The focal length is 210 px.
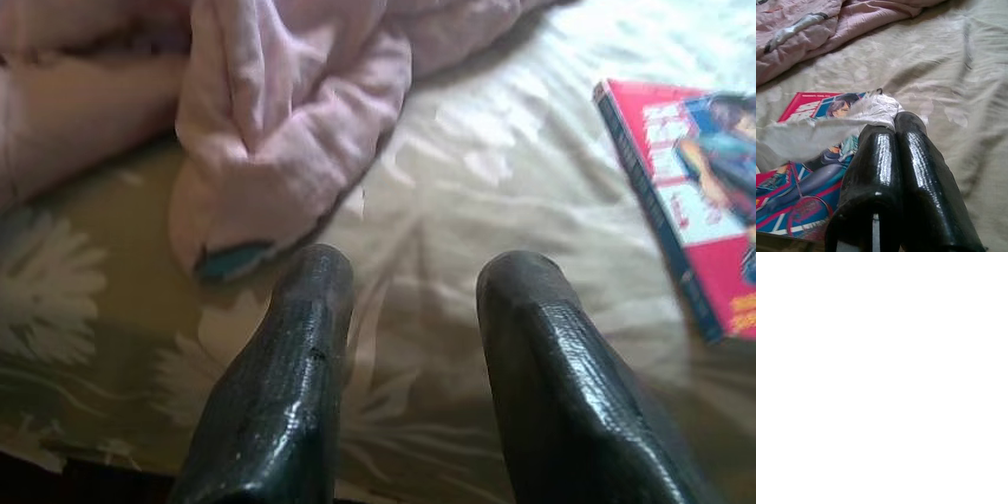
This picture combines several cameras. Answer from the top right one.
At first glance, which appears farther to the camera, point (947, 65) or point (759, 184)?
point (947, 65)

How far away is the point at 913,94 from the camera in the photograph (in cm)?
32.5

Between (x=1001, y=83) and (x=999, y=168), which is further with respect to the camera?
(x=1001, y=83)

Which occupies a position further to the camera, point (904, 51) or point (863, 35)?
point (863, 35)

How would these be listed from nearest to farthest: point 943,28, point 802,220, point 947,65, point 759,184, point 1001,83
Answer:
1. point 802,220
2. point 759,184
3. point 1001,83
4. point 947,65
5. point 943,28

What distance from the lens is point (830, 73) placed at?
38.9 cm

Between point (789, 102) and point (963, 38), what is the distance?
0.359 meters

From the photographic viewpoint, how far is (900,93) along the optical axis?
13.00 inches

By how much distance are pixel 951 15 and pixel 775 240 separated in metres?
0.561

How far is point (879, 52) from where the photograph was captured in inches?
16.74

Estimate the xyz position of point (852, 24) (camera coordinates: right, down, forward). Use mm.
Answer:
(-67, -226, 467)

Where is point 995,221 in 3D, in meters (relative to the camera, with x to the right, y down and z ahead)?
(0.104, 0.088, 0.192)

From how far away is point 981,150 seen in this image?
0.796 feet

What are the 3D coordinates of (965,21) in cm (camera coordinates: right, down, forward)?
(19.2, -24.2, 48.0)

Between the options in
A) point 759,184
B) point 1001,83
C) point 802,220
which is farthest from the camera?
point 1001,83

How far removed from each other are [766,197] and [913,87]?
0.813ft

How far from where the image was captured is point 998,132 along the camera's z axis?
25.8cm

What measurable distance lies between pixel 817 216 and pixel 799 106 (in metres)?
0.175

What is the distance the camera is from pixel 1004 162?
231mm

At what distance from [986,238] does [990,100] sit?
18.6cm

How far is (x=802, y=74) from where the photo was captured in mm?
400

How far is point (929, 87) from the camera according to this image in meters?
0.332

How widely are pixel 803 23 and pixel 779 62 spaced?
9.3 cm
